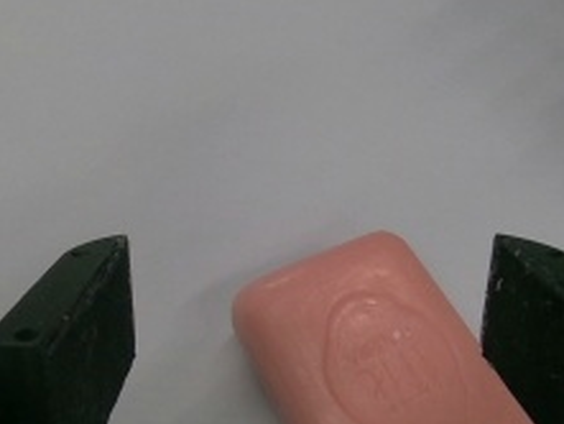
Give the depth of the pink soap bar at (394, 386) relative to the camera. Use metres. 0.132 m.
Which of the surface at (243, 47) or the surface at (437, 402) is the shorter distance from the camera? The surface at (437, 402).
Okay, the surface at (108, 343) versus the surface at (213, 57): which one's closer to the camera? The surface at (108, 343).
